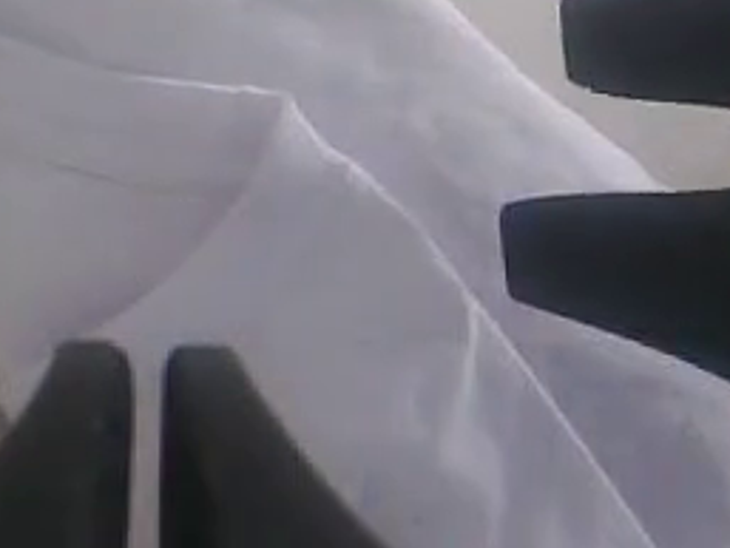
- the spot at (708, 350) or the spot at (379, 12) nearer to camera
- Between the spot at (708, 350) and the spot at (379, 12), the one more in the foreground is the spot at (708, 350).
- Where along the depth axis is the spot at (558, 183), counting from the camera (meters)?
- The distance from the camera to the spot at (558, 183) is 0.424 metres.
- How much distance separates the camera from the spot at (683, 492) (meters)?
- Relative to the camera, the spot at (683, 492) sits at a depth of 0.402 metres.
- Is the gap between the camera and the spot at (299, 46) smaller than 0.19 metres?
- no
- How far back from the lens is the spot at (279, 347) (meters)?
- The spot at (279, 347) appears at a camera distance of 0.359 metres.
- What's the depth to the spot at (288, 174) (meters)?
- The z-distance from the camera to the spot at (288, 174) is 0.374 metres.
